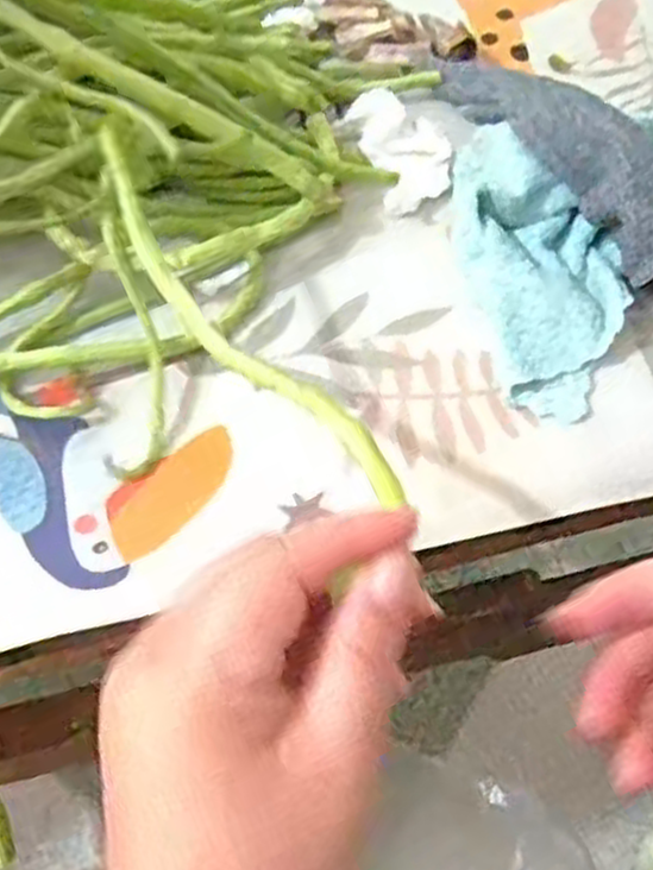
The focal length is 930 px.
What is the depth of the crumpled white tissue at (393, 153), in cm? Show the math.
Edges: (366, 91), (420, 207)
Actual span ≈ 6.5 cm
Span in pixels = √((420 − 366)² + (207 − 91)²) = 128 px
Depth = focal length × actual span / span in pixels = 930 × 6.5 / 128 = 47.2 cm
